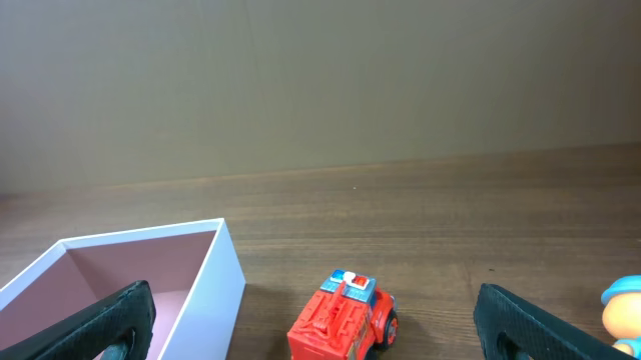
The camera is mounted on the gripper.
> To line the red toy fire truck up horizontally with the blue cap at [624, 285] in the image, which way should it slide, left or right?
Right
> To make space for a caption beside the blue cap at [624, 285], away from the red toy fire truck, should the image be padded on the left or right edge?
Right
